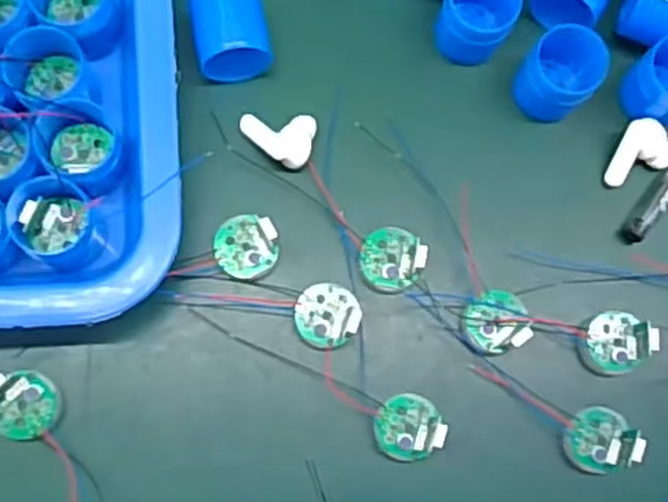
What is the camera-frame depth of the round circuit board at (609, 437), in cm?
31.0
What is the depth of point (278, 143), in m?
0.314
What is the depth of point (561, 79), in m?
0.311
